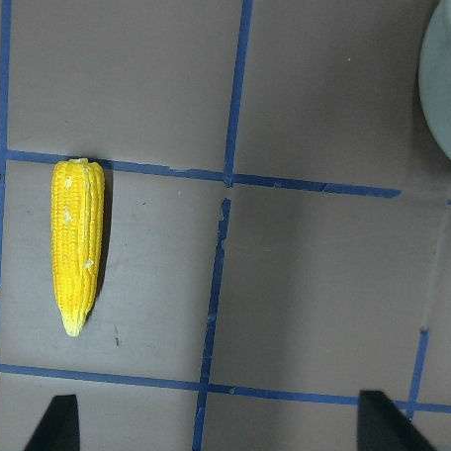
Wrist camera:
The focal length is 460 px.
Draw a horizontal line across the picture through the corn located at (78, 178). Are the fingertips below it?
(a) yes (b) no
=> a
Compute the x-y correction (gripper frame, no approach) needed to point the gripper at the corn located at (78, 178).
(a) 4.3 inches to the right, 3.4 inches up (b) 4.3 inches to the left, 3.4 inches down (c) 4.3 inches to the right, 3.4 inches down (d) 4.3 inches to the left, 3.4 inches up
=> d
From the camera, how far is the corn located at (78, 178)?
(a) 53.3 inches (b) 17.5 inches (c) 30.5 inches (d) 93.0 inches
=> b
